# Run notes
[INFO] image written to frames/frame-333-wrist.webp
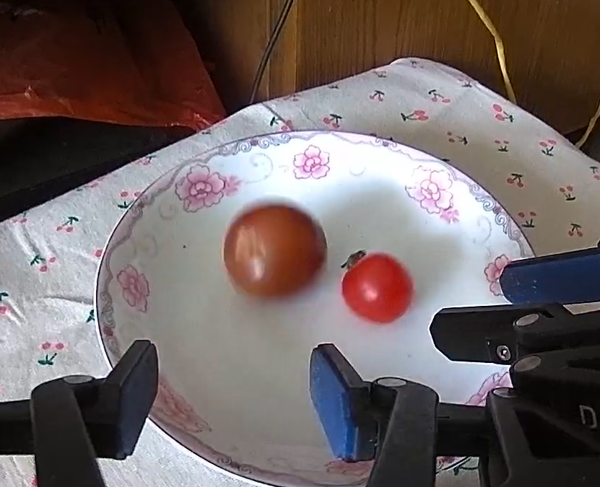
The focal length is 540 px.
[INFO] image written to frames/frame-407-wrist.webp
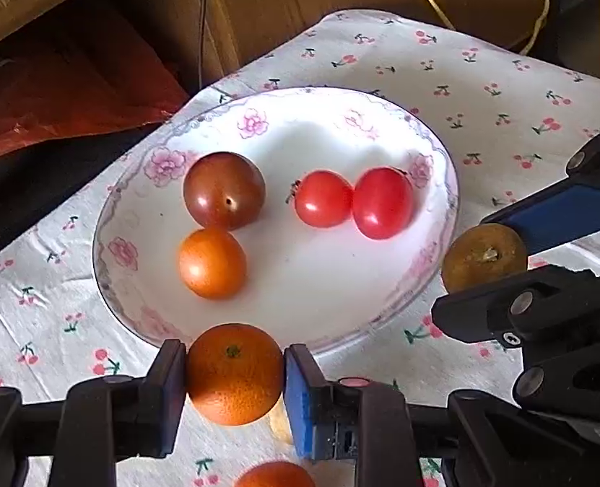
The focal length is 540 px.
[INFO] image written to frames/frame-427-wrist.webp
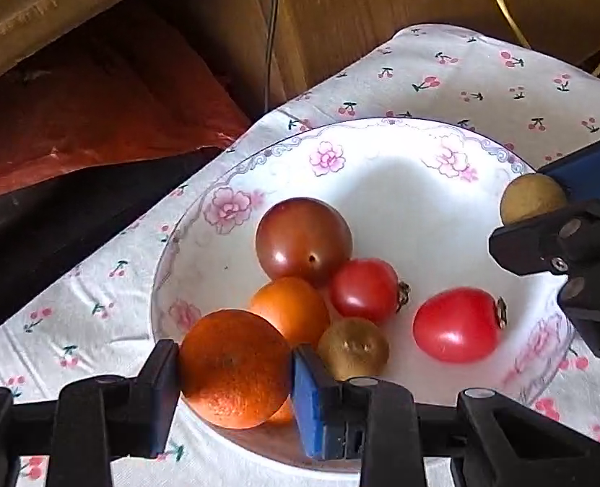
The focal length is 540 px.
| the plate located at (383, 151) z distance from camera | 26.9 cm |
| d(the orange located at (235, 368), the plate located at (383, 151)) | 16.5 cm |
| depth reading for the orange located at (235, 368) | 13.6 cm |
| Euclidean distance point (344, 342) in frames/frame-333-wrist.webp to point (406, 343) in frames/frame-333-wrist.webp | 2.6 cm |
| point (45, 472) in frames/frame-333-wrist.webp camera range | 6.5 cm |
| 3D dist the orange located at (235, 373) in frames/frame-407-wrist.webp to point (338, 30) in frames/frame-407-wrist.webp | 32.1 cm |
